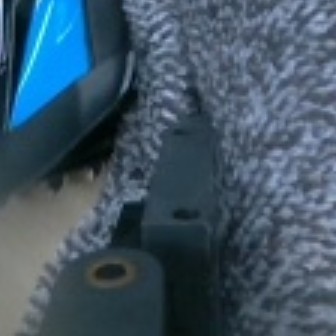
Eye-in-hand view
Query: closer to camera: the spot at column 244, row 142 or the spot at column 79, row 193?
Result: spot at column 244, row 142
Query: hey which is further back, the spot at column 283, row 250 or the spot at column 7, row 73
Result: spot at column 7, row 73
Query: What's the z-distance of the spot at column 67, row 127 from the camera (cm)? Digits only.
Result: 10.2
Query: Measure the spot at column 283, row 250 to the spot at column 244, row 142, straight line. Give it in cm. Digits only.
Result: 1.4
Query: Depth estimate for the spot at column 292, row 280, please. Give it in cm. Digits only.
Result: 6.7
